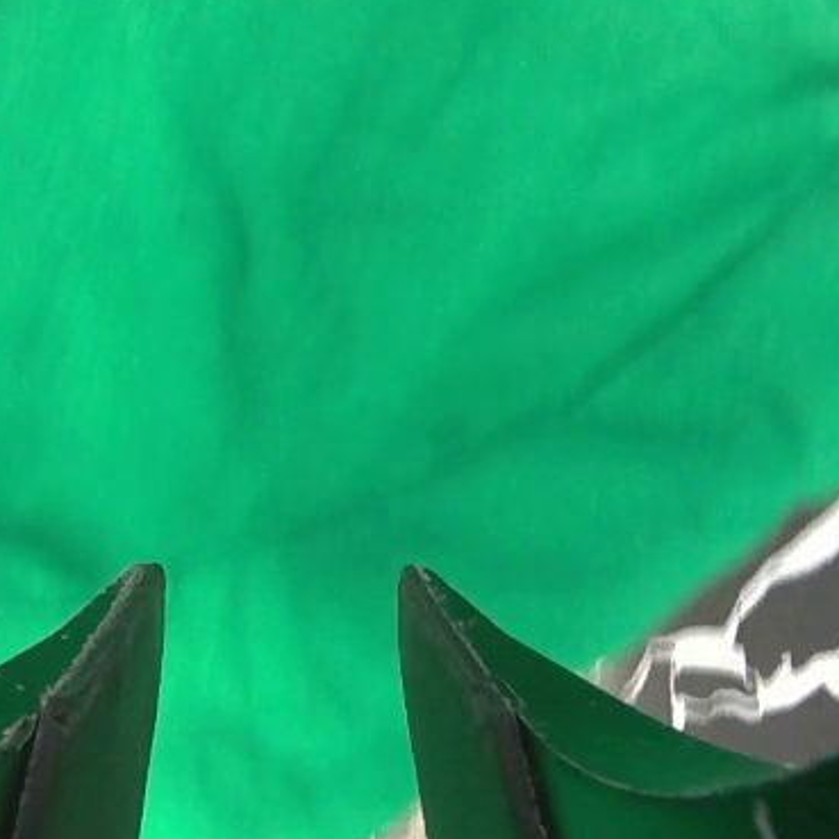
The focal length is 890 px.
sideways move to the green cloth at (287, 258)	Right: 0.002 m.
the green cloth at (287, 258) along-axis offset from fingertips	0.065 m.
